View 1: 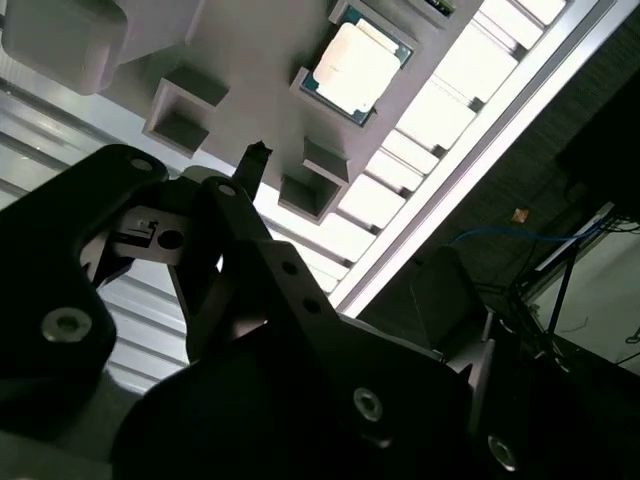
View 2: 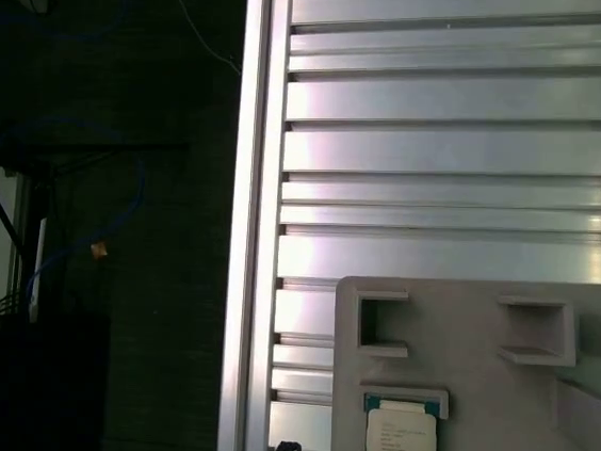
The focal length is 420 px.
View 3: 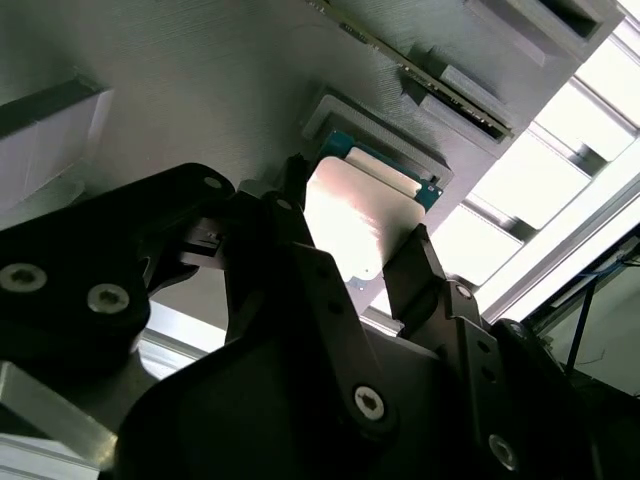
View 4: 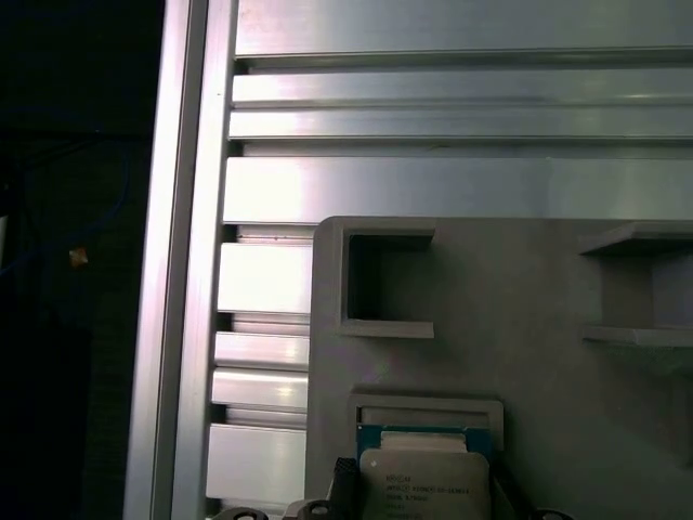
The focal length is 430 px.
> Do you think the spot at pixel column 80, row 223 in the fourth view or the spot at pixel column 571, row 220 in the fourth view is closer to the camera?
the spot at pixel column 571, row 220 in the fourth view
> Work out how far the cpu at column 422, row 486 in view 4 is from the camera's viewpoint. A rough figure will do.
12cm
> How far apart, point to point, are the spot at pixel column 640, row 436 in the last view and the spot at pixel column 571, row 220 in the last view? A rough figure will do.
9cm
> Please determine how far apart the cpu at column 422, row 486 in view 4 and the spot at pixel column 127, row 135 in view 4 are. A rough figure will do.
121cm
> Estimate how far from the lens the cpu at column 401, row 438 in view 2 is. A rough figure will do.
26cm
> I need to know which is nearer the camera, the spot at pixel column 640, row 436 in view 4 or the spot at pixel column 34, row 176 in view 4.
the spot at pixel column 640, row 436 in view 4
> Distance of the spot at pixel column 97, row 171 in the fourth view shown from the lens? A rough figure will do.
110cm
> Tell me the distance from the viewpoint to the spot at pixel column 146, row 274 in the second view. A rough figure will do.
120cm
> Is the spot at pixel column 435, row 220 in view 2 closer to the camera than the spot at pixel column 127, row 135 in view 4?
yes
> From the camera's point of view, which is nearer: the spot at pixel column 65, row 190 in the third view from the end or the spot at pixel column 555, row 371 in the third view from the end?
the spot at pixel column 555, row 371 in the third view from the end
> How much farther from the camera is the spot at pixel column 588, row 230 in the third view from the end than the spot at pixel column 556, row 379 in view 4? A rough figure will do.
11cm
